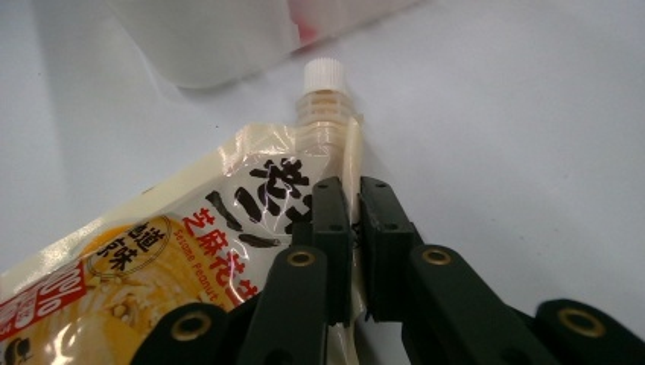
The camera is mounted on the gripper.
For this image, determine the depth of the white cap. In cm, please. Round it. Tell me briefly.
It's roughly 11 cm from the lens.
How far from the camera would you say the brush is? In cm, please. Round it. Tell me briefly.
I can't find the brush in this picture.
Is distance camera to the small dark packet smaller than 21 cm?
I can't spot any small dark packet.
